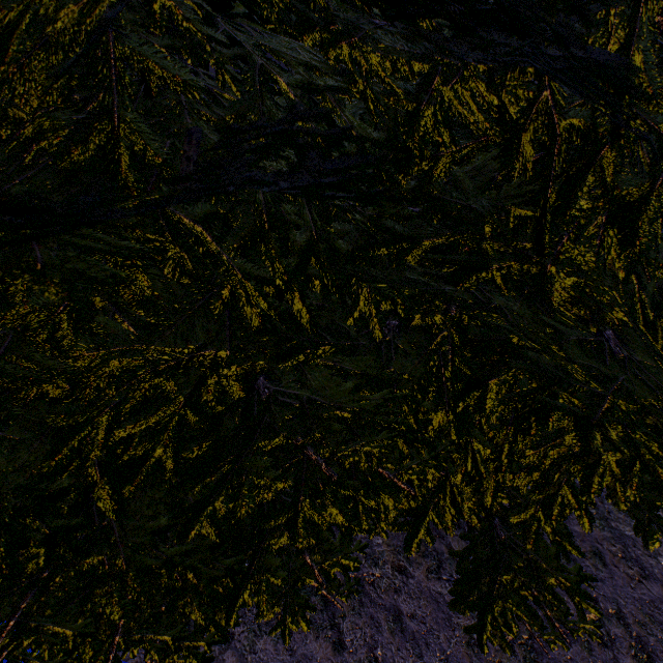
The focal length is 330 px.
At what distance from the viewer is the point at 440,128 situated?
4.37 ft

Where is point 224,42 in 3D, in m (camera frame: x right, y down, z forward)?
(-0.51, -1.38, 1.58)

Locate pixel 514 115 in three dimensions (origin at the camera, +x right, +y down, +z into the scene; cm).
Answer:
(88, -104, 160)

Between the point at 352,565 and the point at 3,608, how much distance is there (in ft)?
5.67

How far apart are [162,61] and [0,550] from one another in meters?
1.89

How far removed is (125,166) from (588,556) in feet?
19.7

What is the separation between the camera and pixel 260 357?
1.62 metres

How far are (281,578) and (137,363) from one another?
4.16 ft

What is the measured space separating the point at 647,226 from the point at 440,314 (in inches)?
40.9

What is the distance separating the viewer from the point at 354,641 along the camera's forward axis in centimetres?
321

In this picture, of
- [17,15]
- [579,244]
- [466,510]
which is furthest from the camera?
[466,510]

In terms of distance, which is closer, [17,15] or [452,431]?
[17,15]

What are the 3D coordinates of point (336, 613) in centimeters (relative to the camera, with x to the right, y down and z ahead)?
(5, 283, 333)

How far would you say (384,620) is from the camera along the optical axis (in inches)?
133

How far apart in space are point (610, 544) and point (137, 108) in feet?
21.3

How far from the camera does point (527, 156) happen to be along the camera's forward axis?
1569mm

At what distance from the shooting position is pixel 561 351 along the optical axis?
1271 mm

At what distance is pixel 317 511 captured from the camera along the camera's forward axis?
1.20 m

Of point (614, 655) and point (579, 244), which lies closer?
point (579, 244)

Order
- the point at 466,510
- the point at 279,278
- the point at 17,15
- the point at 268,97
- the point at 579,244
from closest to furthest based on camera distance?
1. the point at 17,15
2. the point at 279,278
3. the point at 268,97
4. the point at 579,244
5. the point at 466,510

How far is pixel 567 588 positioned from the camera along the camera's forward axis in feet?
8.70

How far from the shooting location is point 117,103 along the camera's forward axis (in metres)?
1.15

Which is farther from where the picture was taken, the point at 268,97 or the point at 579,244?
the point at 579,244
